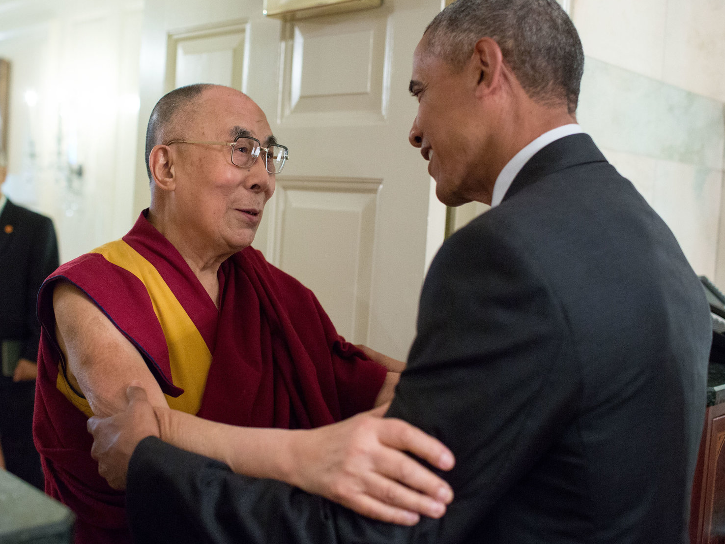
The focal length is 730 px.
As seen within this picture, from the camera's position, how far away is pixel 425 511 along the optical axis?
0.89 meters

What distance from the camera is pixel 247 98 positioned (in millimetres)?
1619

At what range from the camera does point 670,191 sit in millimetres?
2489

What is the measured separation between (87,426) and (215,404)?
0.84 feet

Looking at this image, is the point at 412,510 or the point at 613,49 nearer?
the point at 412,510

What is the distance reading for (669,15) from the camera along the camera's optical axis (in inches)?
95.6

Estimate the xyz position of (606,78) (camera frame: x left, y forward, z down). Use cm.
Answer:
(-73, 216, -58)

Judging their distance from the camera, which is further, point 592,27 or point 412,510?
point 592,27

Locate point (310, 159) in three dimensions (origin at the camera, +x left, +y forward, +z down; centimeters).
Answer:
(17, 233, -36)

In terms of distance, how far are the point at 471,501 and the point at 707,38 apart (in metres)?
2.36

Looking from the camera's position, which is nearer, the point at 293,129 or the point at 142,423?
the point at 142,423

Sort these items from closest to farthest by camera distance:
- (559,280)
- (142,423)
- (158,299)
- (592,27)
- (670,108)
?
1. (559,280)
2. (142,423)
3. (158,299)
4. (592,27)
5. (670,108)

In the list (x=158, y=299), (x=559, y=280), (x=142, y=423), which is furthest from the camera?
(x=158, y=299)

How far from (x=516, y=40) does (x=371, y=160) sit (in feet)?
3.57

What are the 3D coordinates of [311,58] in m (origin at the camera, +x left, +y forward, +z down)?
(0.16, 2.31, -0.69)

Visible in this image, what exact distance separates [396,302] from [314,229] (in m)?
0.40

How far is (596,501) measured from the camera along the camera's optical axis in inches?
35.2

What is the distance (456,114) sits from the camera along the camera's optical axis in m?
1.19

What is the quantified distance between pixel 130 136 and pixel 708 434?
3339mm

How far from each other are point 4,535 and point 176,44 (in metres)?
2.39

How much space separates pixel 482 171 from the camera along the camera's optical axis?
1.20 meters

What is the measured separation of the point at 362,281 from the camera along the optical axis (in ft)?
7.32

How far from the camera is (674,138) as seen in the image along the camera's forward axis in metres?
2.49
